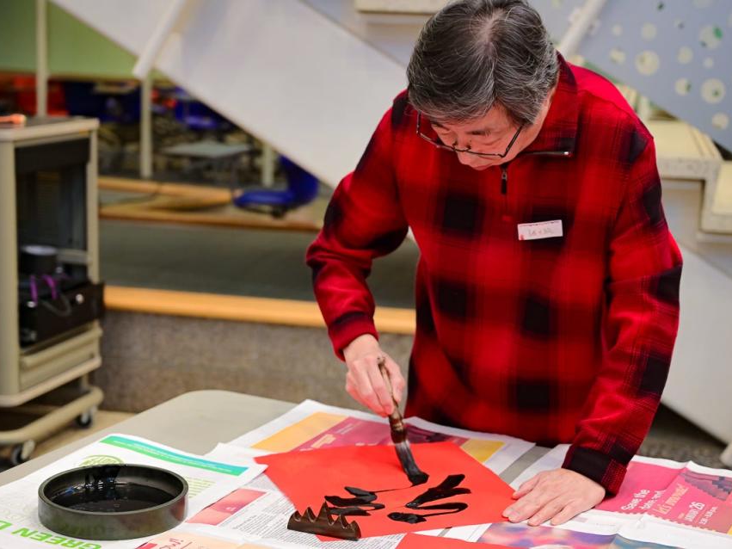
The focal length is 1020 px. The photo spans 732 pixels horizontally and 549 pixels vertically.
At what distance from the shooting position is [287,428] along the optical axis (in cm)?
147

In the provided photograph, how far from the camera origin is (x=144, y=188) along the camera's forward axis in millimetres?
6272

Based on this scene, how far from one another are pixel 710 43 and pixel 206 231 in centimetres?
314

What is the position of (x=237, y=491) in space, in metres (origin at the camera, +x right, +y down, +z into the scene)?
(-0.15, 0.26, 1.22)

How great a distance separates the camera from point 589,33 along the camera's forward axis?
2413mm

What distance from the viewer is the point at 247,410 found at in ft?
5.10

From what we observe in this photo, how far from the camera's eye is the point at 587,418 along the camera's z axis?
1312 mm

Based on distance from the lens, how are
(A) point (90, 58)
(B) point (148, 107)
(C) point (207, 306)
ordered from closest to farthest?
(C) point (207, 306) → (A) point (90, 58) → (B) point (148, 107)

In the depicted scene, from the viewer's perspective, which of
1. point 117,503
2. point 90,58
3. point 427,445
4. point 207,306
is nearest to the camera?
point 117,503

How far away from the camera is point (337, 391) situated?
3.10 meters

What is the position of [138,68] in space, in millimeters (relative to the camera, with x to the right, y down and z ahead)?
(-611, -554, 2753)

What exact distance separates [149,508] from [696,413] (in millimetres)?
2093

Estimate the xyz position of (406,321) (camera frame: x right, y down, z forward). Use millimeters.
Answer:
(121, 141, 3068)

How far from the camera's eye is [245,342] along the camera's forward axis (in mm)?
3135

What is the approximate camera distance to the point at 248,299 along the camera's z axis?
3301mm

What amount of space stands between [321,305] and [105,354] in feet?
6.35

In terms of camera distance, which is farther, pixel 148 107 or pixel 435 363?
pixel 148 107

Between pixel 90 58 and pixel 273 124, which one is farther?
pixel 90 58

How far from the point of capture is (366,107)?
280 cm

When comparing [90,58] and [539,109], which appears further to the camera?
[90,58]

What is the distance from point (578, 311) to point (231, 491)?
0.54 metres

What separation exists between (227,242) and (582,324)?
11.5ft

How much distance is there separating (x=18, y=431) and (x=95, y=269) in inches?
22.2
